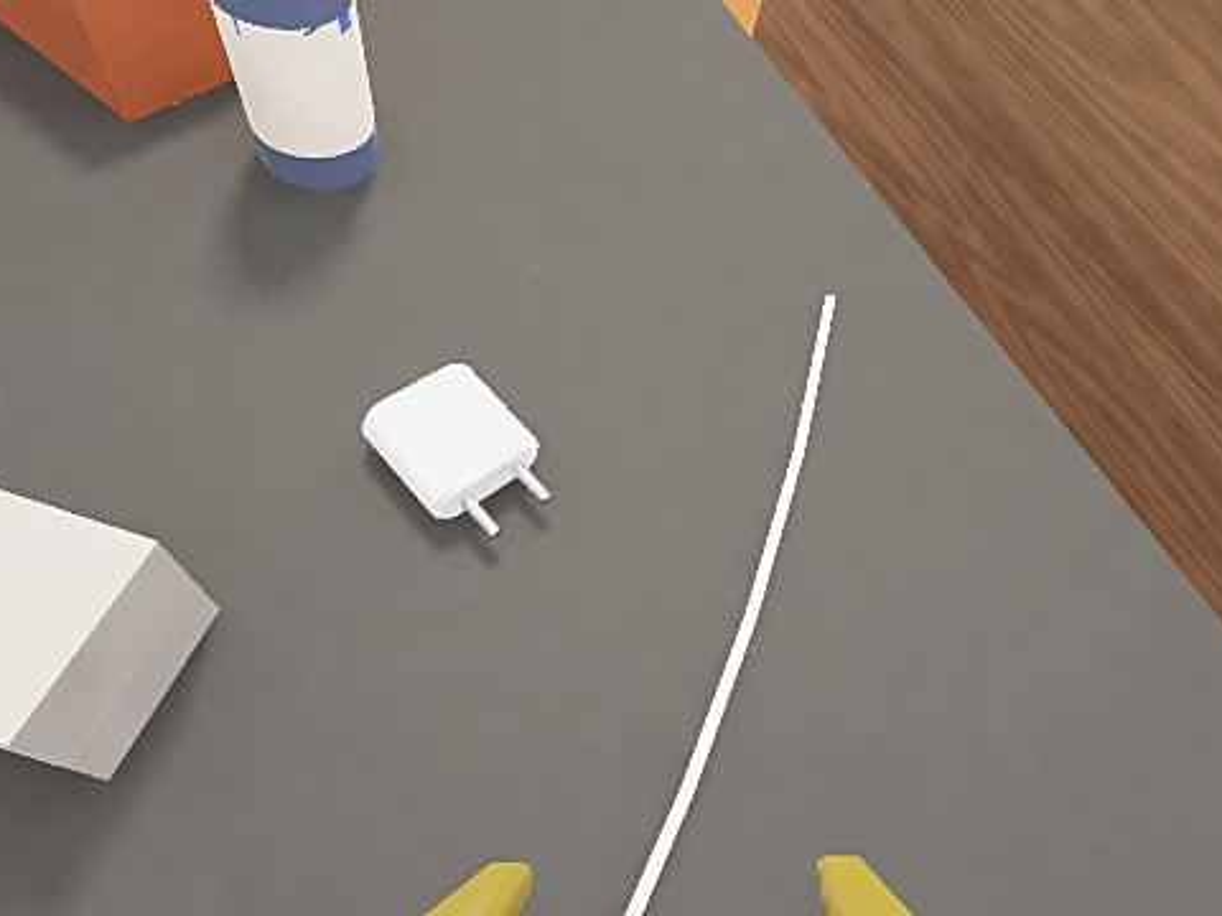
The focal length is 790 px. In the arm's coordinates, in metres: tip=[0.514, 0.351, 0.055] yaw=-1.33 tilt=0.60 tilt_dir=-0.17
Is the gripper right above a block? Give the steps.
Block: pixel (42, 627)
Spot straight below the gripper: (611, 892)
Error right in the picture ≈ -0.127 m
Error up in the picture ≈ 0.049 m
Picture right, in the arm's axes = (cos(yaw), sin(yaw)) = (cos(-1.33), sin(-1.33)) = (0.238, -0.971)
Picture up, in the arm's axes = (-sin(yaw), cos(yaw)) = (0.971, 0.238)
Move = error right × picture right + error up × picture up = -0.127 × (0.238, -0.971) + 0.049 × (0.971, 0.238) = (0.017, 0.135) m
Target = tip + move = (0.514, 0.351) + (0.017, 0.135) = (0.531, 0.486) m
Distance to move = √(0.017² + 0.135²) = 0.136 m
Lined up (within 0.02 m)? 0.136 ≥ 0.02, so no
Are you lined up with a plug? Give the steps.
Plug: pixel (454, 444)
Spot straight below the gripper: (611, 892)
Error right in the picture ≈ -0.057 m
Error up in the picture ≈ 0.119 m
Picture right, in the arm's axes = (cos(yaw), sin(yaw)) = (cos(-1.33), sin(-1.33)) = (0.238, -0.971)
Picture up, in the arm's axes = (-sin(yaw), cos(yaw)) = (0.971, 0.238)
Move = error right × picture right + error up × picture up = -0.057 × (0.238, -0.971) + 0.119 × (0.971, 0.238) = (0.102, 0.084) m
Target = tip + move = (0.514, 0.351) + (0.102, 0.084) = (0.616, 0.435) m
Distance to move = √(0.102² + 0.084²) = 0.132 m
Lined up (within 0.02 m)? 0.132 ≥ 0.02, so no
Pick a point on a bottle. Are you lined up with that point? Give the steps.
Bottle: pixel (304, 87)
Spot straight below the gripper: (611, 892)
Error right in the picture ≈ -0.121 m
Error up in the picture ≈ 0.236 m
Picture right, in the arm's axes = (cos(yaw), sin(yaw)) = (cos(-1.33), sin(-1.33)) = (0.238, -0.971)
Picture up, in the arm's axes = (-sin(yaw), cos(yaw)) = (0.971, 0.238)
Move = error right × picture right + error up × picture up = -0.121 × (0.238, -0.971) + 0.236 × (0.971, 0.238) = (0.200, 0.174) m
Target = tip + move = (0.514, 0.351) + (0.200, 0.174) = (0.714, 0.525) m
Distance to move = √(0.200² + 0.174²) = 0.265 m
Lined up (within 0.02 m)? 0.265 ≥ 0.02, so no
